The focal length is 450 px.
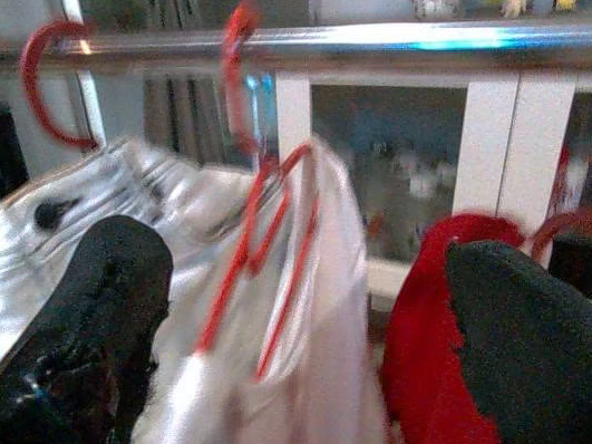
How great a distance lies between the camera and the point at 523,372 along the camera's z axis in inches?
3.16

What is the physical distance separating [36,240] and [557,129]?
640mm

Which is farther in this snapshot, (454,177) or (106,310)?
(454,177)

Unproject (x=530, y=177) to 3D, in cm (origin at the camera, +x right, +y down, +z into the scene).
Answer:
(33.6, -6.4, 65.7)

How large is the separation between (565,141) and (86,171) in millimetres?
637

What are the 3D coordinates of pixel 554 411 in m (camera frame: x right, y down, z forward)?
(0.041, 0.030, 0.073)

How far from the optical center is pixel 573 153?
25.21 inches

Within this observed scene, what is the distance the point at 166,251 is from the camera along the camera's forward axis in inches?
3.76

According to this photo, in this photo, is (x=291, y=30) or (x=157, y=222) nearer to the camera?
(x=291, y=30)

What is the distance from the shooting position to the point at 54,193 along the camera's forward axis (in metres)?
0.212

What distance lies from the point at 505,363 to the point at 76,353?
0.073 meters

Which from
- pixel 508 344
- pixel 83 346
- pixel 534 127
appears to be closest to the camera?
pixel 83 346

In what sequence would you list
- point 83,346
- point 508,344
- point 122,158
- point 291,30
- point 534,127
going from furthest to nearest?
point 534,127
point 122,158
point 291,30
point 508,344
point 83,346

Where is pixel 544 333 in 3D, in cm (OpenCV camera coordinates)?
(4.0, 1.8, 7.5)

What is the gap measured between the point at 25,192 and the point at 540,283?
0.215 meters

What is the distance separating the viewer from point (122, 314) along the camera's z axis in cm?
7.2

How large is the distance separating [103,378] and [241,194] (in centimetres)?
23.6

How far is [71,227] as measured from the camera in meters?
0.218

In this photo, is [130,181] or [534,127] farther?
[534,127]

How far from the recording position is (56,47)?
0.682ft

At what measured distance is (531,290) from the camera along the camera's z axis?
78mm

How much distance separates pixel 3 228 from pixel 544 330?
0.220 m

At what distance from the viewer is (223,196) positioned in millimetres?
283
